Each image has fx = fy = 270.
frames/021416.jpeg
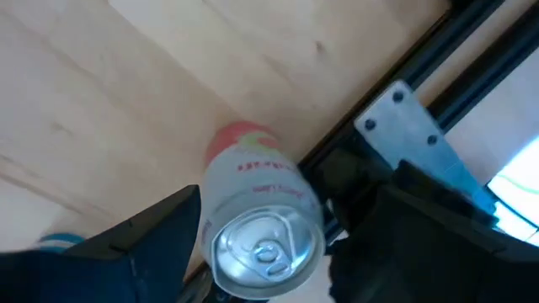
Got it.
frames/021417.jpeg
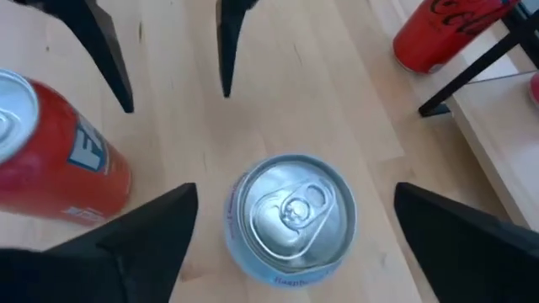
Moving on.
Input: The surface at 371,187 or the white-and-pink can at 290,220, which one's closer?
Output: white-and-pink can at 290,220
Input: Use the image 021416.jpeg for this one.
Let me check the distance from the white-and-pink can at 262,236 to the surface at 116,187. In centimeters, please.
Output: 16.2
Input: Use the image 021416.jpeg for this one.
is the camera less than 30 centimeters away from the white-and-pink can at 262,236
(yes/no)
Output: yes
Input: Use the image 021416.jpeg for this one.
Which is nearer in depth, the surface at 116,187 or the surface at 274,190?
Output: surface at 274,190
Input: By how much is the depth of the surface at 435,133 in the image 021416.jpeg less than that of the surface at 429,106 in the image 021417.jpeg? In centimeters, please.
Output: 6.7
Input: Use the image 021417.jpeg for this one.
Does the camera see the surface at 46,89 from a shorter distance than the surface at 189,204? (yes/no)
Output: no
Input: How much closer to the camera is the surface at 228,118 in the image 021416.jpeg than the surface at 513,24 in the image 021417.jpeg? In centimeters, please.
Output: 14.4
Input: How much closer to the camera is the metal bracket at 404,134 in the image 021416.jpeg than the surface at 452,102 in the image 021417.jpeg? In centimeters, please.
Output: 4.4
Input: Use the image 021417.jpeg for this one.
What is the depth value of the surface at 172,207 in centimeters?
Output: 8.3
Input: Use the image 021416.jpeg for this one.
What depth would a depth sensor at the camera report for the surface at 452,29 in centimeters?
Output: 20.9
